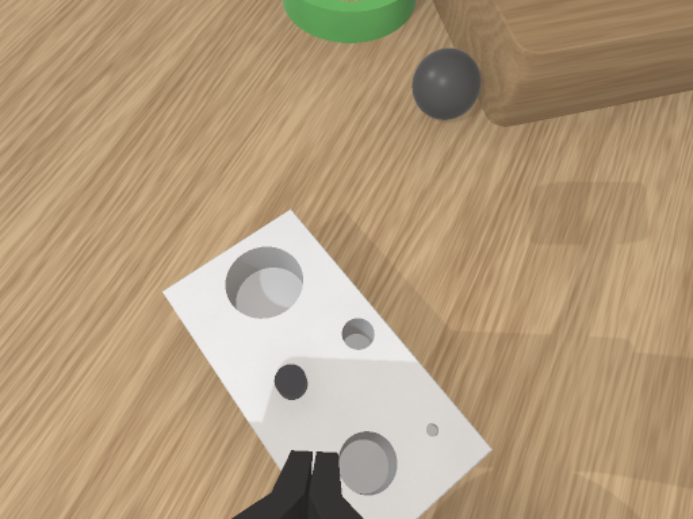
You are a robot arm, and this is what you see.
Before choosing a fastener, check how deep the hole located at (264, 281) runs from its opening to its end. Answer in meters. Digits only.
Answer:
0.02
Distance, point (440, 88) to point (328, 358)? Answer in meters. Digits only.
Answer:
0.17
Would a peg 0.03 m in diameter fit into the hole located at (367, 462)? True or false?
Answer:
False
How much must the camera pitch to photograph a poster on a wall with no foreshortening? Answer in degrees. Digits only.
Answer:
65
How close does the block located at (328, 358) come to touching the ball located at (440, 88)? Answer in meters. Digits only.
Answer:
0.11
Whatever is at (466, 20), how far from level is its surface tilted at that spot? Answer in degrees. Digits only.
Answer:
90
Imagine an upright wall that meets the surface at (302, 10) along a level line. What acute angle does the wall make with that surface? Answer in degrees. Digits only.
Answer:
0
